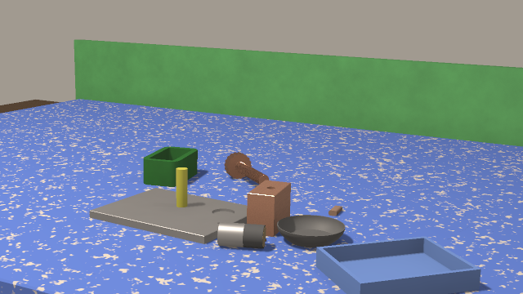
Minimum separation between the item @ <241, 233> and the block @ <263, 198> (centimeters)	3
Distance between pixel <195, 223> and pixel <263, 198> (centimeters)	9
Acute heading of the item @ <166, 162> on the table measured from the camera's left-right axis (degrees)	75
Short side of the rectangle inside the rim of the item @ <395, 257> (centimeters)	9
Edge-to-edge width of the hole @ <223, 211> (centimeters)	3
